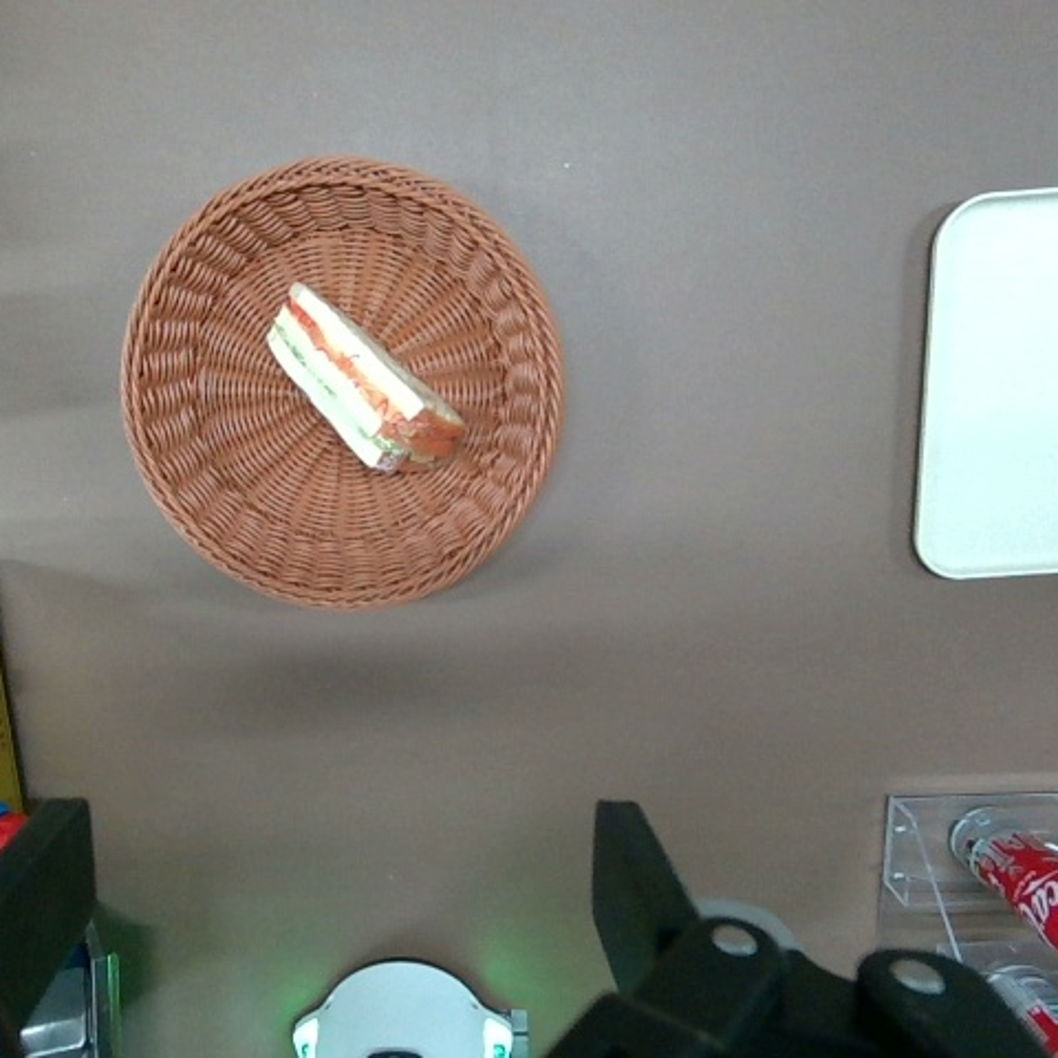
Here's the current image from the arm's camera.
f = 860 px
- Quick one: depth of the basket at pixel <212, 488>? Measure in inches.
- 24.4in
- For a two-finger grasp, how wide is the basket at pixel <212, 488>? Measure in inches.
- 11.6in
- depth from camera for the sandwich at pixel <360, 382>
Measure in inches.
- 20.5in
